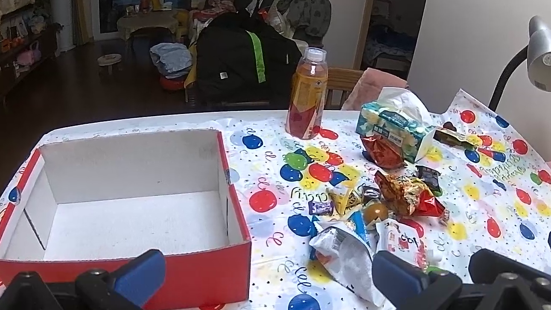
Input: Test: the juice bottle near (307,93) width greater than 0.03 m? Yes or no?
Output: Yes.
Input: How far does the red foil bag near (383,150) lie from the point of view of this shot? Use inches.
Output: 22.9 in.
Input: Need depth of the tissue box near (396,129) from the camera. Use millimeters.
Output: 622 mm.
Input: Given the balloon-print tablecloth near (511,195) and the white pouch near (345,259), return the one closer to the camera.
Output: The white pouch.
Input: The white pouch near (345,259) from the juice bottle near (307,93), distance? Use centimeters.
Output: 34.6 cm.
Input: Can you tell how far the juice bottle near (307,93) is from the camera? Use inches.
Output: 23.6 in.
